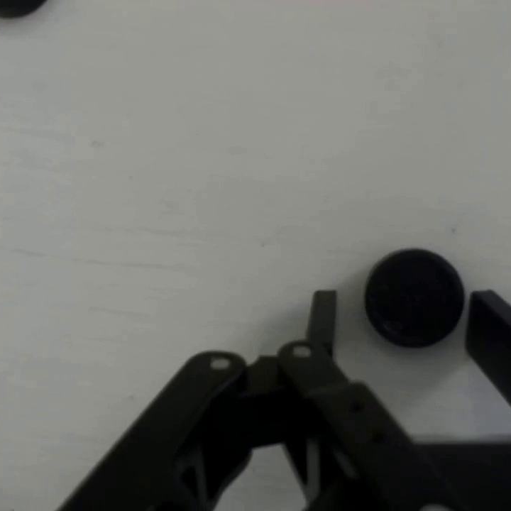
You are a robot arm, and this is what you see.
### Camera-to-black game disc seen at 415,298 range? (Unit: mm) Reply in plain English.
The depth is 164 millimeters.

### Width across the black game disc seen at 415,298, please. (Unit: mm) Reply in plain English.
Somewhere near 32 millimeters.

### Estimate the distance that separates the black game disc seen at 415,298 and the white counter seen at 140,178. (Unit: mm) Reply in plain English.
Somewhere around 96 millimeters.

